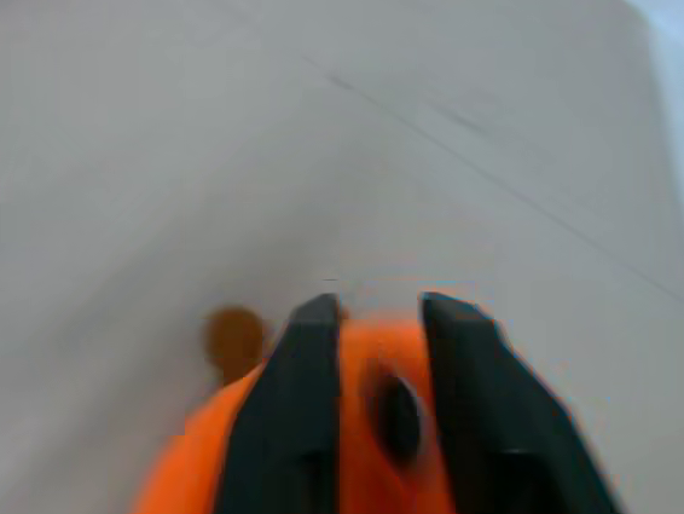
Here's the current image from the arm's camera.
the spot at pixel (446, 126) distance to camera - 25 centimetres.
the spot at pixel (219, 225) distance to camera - 17 centimetres.
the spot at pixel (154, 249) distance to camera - 15 centimetres.
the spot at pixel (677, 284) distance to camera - 26 centimetres.
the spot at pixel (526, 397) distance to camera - 7 centimetres.
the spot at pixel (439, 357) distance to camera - 8 centimetres.
